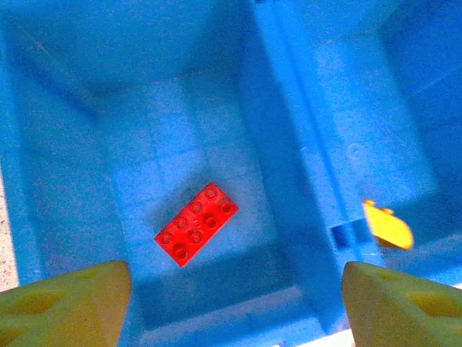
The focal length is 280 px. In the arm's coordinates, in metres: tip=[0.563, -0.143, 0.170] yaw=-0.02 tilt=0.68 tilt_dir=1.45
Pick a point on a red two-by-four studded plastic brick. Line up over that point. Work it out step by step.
Red two-by-four studded plastic brick: at (196, 224)
Where the gripper would land: (222, 248)
Gap right in the image ≈ -0.020 m
Gap up in the image ≈ 0.020 m
Image right, in the arm's axes = (cos(yaw), sin(yaw)) = (cos(-0.02), sin(-0.02)) = (1.000, -0.020)
Image up, in the arm's axes = (-sin(yaw), cos(yaw)) = (0.020, 1.000)
Move = gap right × image right + gap up × image up = -0.020 × (1.000, -0.020) + 0.020 × (0.020, 1.000) = (-0.020, 0.020) m
Target = tip + move = (0.563, -0.143) + (-0.020, 0.020) = (0.543, -0.123) m
Distance to move = √((-0.020)² + 0.020²) = 0.028 m
Lined up before the move (within 0.02 m)? 0.028 ≥ 0.02, so no
